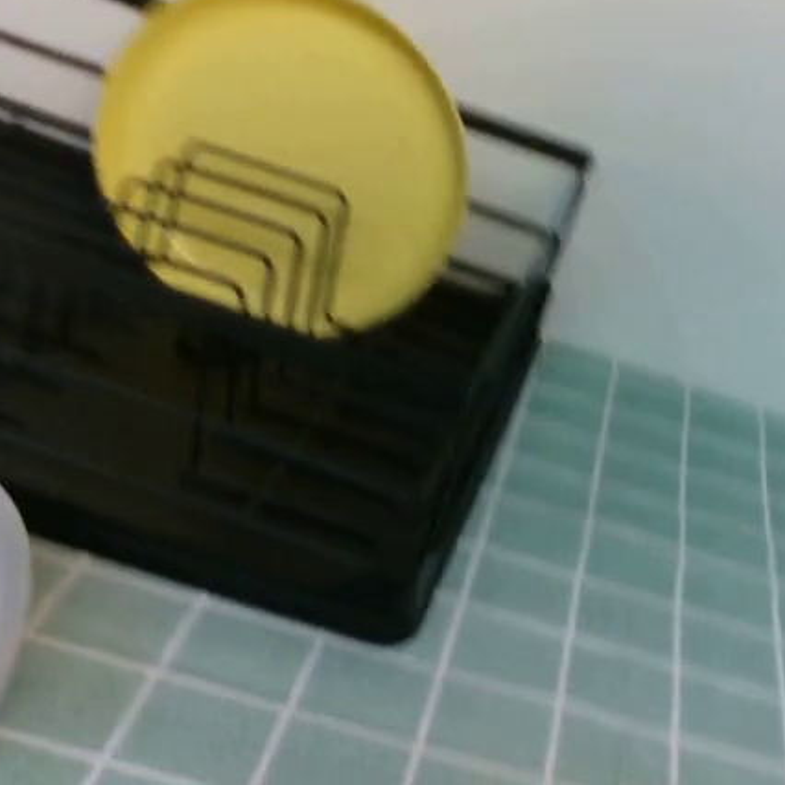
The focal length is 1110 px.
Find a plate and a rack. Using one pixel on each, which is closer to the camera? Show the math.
Plate: at (262, 98), depth ≈ 54.2 cm
Rack: at (258, 461), depth ≈ 45.9 cm
Comparison: 45.9 < 54.2
Closer: rack
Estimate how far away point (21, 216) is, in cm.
55.4
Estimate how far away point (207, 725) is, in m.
0.36
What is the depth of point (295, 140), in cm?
54.4
